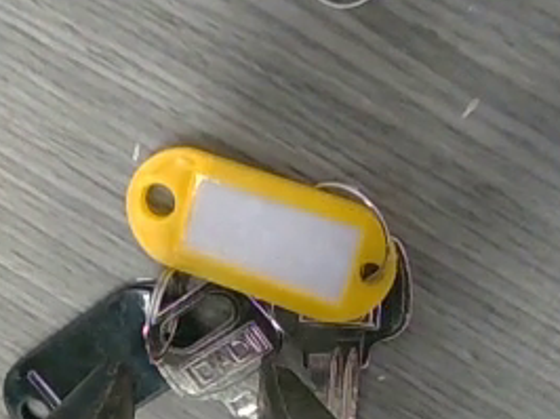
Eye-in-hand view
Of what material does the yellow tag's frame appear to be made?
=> Yellow plastic
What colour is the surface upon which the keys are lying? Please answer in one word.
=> Grey
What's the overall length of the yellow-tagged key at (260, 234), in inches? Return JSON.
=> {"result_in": 1.9}
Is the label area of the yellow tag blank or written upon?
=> The label area of the yellow tag is blank.
